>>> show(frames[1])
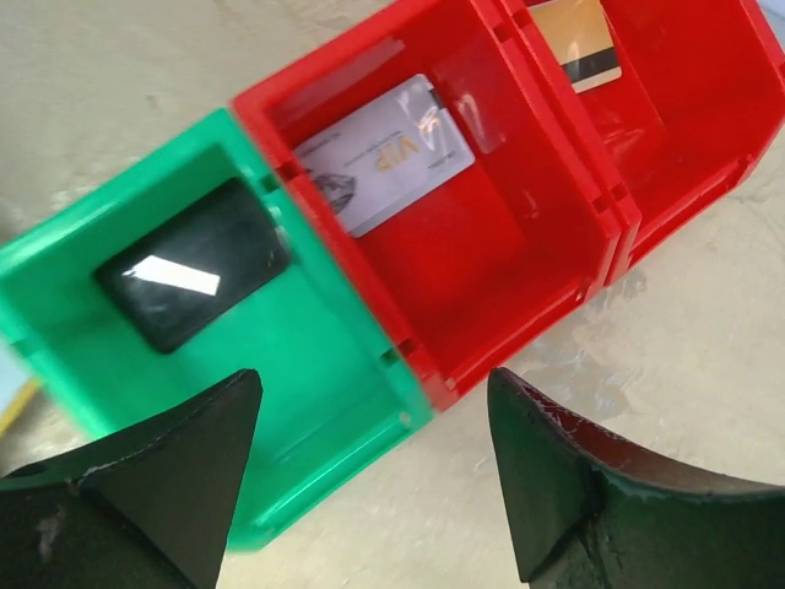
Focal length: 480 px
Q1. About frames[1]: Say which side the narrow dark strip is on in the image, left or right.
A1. right

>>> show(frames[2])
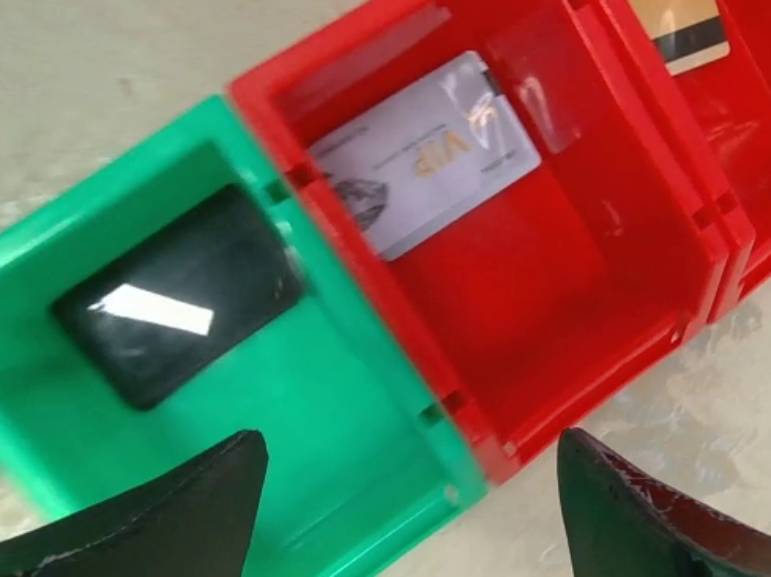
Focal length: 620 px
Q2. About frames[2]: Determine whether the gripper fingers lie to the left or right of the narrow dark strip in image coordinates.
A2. left

